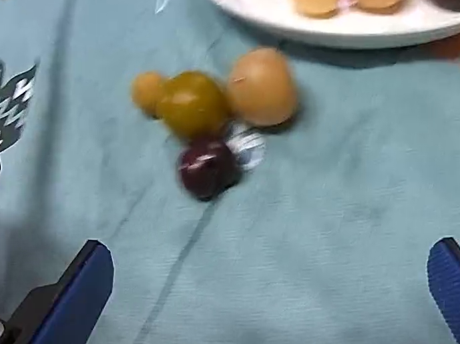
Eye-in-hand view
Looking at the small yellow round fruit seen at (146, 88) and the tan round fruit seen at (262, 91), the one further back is the small yellow round fruit.
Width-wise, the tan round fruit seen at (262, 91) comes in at 35 mm.
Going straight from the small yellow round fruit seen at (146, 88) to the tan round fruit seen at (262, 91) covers 78 mm.
